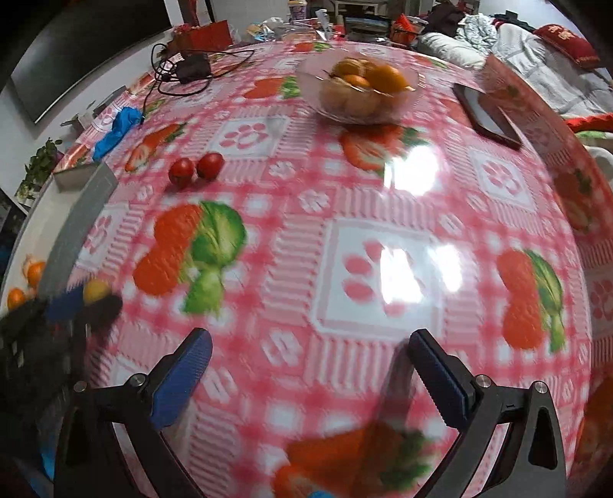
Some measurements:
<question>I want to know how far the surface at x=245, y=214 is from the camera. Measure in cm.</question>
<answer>15.0 cm</answer>
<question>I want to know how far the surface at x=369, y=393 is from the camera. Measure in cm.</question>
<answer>10.1 cm</answer>
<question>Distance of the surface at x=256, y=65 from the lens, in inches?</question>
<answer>11.7 in</answer>
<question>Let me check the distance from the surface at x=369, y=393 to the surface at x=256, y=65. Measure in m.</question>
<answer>0.464 m</answer>
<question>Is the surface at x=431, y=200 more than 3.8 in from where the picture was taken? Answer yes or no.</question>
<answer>yes</answer>
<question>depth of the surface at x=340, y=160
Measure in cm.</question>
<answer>16.8 cm</answer>
